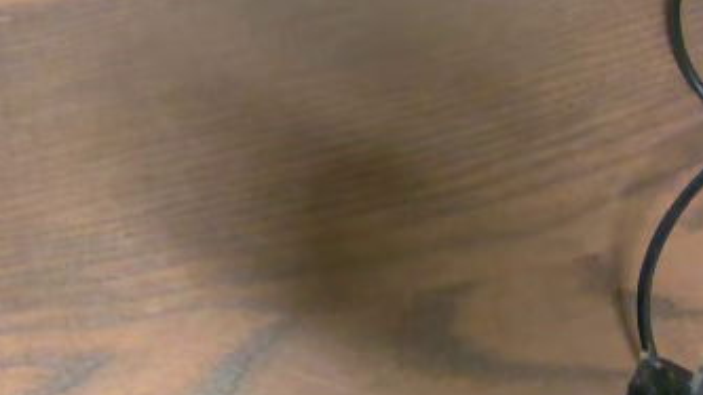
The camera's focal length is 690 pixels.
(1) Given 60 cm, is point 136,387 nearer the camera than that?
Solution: yes
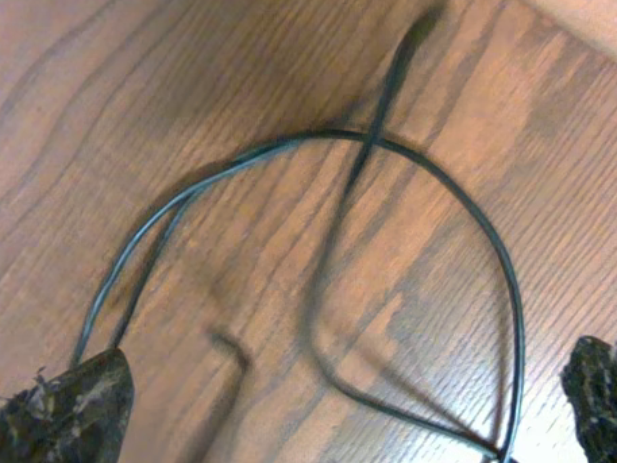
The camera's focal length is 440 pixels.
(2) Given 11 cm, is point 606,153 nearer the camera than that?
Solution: no
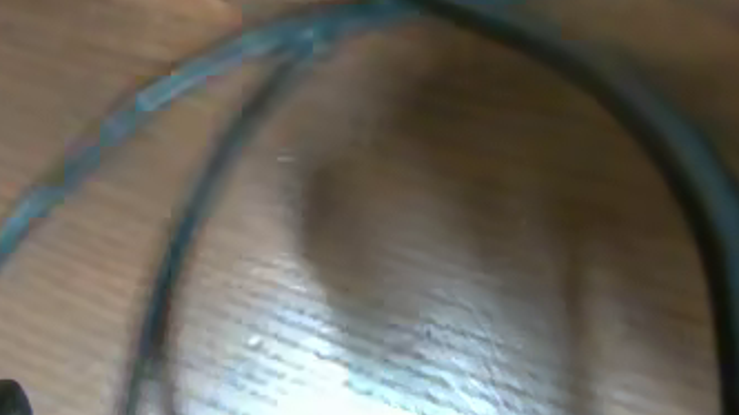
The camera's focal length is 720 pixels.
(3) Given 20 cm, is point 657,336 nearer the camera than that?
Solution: yes
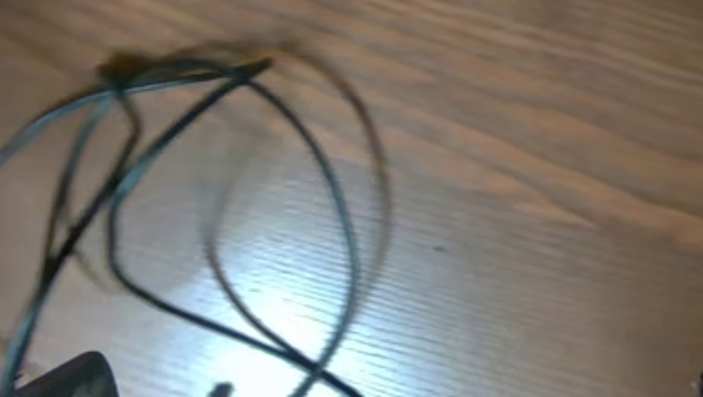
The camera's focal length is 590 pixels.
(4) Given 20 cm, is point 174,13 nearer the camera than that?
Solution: no
